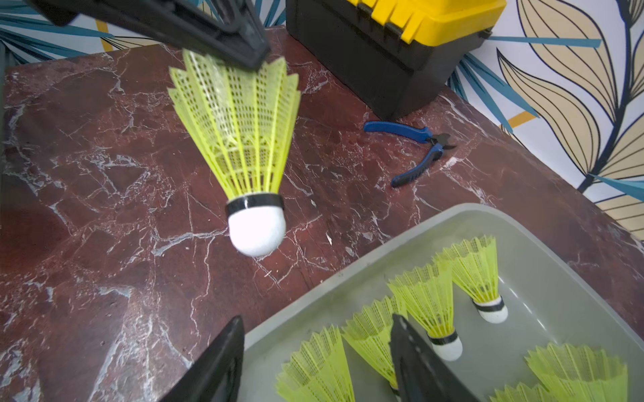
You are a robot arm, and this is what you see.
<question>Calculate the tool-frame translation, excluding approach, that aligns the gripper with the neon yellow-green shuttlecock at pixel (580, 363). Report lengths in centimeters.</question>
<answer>Right: 24.9 centimetres and down: 13.9 centimetres</answer>
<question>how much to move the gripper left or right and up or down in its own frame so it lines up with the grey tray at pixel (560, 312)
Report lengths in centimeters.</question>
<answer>Right: 24.9 centimetres and down: 11.3 centimetres</answer>
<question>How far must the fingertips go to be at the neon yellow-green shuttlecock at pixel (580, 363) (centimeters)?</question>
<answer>29.3 centimetres</answer>
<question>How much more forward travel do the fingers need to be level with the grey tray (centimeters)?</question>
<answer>9.8 centimetres</answer>
